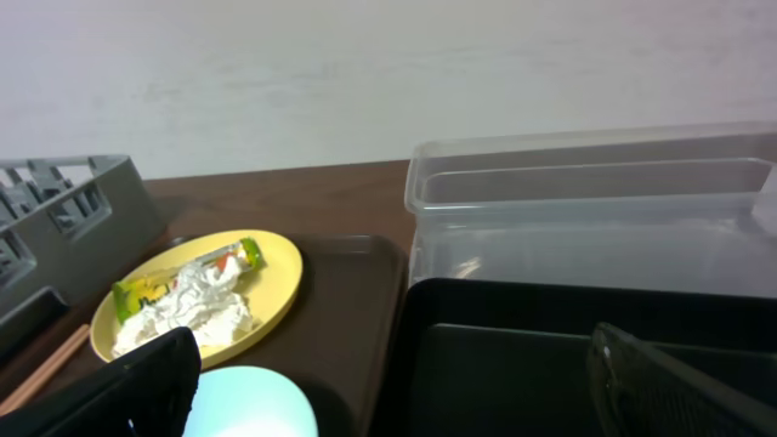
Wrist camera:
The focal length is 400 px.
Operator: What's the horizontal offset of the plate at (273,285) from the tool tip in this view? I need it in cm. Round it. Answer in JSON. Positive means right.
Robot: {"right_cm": -11}
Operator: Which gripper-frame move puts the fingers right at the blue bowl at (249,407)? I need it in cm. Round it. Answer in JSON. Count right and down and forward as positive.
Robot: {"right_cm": -9, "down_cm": 14, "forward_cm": 10}
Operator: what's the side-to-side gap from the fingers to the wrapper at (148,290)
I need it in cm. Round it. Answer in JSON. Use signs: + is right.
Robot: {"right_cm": -22}
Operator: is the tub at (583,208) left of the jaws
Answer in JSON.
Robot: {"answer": false}
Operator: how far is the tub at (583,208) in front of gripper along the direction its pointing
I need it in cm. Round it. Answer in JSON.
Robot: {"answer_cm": 26}
